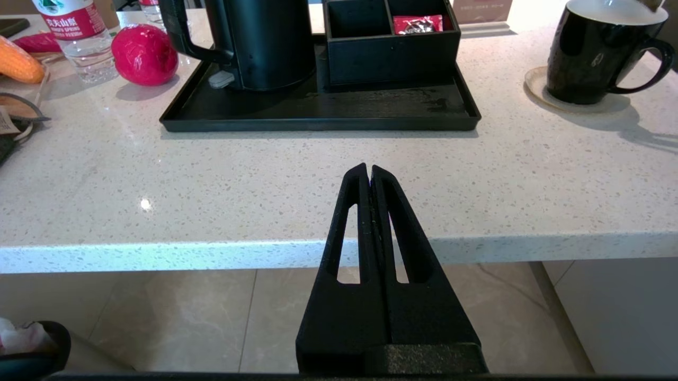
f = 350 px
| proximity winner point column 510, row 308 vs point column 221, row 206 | Point column 221, row 206. |
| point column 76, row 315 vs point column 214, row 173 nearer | Point column 214, row 173. |
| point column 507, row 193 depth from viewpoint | 0.307 m. |
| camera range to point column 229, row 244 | 0.280 m. |
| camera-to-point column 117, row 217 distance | 0.304 m. |
